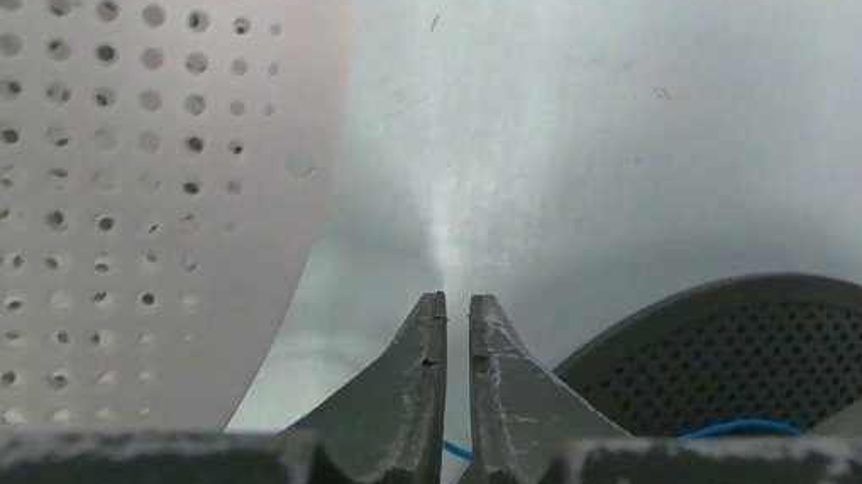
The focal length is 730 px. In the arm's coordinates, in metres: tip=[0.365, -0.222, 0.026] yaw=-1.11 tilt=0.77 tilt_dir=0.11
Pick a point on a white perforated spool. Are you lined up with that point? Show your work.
White perforated spool: at (49, 34)
Spot straight below the gripper: (434, 295)
Error right in the image ≈ -0.060 m
Error up in the image ≈ 0.050 m
Image right, in the arm's axes = (cos(yaw), sin(yaw)) = (cos(-1.11), sin(-1.11)) = (0.445, -0.896)
Image up, in the arm's axes = (-sin(yaw), cos(yaw)) = (0.896, 0.445)
Move = error right × image right + error up × image up = -0.060 × (0.445, -0.896) + 0.050 × (0.896, 0.445) = (0.018, 0.076) m
Goal = tip + move = (0.365, -0.222) + (0.018, 0.076) = (0.383, -0.146) m
Distance to move = √(0.018² + 0.076²) = 0.078 m
Lined up (within 0.02 m)? 0.078 ≥ 0.02, so no
